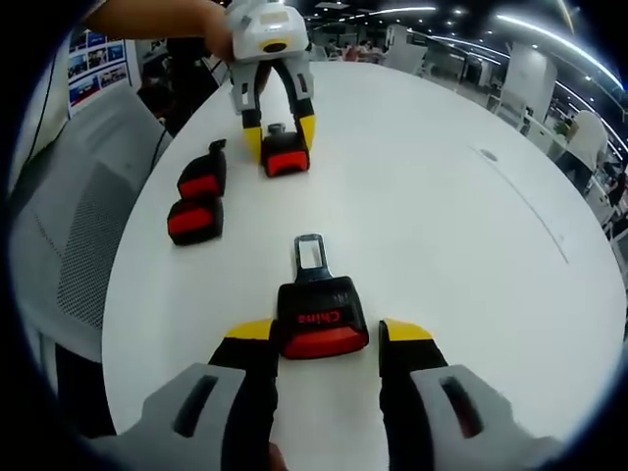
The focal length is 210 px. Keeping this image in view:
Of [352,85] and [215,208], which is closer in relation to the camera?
[215,208]

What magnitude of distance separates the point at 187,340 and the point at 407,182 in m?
0.271

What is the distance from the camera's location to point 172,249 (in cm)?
16.4

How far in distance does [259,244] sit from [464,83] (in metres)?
5.813

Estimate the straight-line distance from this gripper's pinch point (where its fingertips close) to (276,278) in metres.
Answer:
0.054

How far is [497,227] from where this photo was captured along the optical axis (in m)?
0.187

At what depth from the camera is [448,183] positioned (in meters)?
0.235

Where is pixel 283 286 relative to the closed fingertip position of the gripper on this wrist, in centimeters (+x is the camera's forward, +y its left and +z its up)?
(0.8, 2.9, 2.8)

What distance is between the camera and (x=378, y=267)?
0.517ft

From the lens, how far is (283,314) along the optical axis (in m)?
0.116

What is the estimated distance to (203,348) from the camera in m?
0.112

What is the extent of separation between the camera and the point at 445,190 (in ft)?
0.731

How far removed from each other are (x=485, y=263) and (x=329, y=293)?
0.160 meters

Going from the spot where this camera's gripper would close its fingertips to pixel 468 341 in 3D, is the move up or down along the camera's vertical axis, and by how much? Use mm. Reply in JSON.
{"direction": "down", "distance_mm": 20}

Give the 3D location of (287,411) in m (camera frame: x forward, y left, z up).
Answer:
(0.091, 0.021, -0.108)

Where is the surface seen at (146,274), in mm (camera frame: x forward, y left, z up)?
(145, 167, -38)

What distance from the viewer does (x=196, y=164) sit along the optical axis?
0.194m

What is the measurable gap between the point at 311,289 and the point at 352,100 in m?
0.469

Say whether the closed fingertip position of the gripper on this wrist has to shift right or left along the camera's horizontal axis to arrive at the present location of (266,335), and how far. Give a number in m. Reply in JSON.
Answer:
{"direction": "left", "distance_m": 0.030}

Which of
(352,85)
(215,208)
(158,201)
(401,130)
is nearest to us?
(215,208)

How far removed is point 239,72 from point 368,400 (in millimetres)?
313

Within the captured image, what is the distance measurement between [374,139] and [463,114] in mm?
471

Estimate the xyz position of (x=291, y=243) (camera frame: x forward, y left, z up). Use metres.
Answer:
(0.171, 0.024, -0.007)

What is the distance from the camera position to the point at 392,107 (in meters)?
0.405

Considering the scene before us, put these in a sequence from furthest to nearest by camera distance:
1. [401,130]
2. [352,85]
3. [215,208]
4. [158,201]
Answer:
1. [352,85]
2. [401,130]
3. [158,201]
4. [215,208]

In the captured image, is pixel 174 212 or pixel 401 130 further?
pixel 401 130

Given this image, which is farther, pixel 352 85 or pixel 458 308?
pixel 352 85
